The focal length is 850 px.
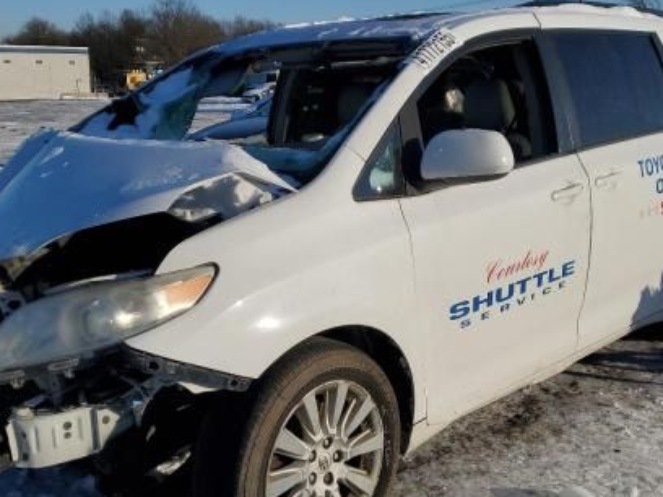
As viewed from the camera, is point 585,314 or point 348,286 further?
point 585,314

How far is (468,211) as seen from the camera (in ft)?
10.9

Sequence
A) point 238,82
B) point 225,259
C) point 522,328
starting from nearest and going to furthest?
1. point 225,259
2. point 522,328
3. point 238,82

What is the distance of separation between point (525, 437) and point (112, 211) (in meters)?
2.24

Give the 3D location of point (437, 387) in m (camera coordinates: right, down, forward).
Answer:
(0.41, 0.54, 3.30)

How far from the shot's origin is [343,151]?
3.06 metres

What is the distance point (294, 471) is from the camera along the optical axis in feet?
9.30

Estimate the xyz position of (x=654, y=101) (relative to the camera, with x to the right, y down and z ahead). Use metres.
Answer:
(1.73, -0.79, 4.61)

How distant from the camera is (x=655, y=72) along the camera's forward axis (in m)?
4.70

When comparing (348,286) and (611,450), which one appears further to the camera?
(611,450)

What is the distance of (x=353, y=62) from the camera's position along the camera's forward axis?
3.91 meters

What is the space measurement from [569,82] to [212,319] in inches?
90.0

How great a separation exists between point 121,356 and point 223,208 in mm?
622

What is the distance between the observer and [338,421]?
2.92m

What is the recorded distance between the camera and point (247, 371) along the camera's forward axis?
265 centimetres

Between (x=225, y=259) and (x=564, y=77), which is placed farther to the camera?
(x=564, y=77)

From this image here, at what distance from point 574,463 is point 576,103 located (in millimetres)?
1647

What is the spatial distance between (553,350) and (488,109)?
1.12m

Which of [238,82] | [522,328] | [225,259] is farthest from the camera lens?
[238,82]

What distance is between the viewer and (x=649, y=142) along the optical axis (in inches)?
174

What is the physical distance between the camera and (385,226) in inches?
120

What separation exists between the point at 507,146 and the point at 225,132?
222 centimetres

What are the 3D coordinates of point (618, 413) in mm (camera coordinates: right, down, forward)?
(1419, 817, 4256)
